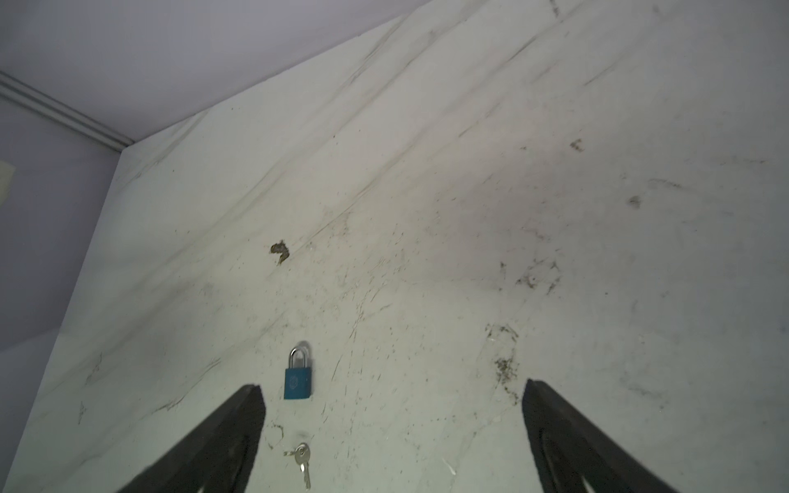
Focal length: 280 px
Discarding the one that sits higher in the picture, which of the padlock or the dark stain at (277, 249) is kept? the padlock
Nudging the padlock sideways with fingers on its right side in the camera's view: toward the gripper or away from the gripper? away from the gripper
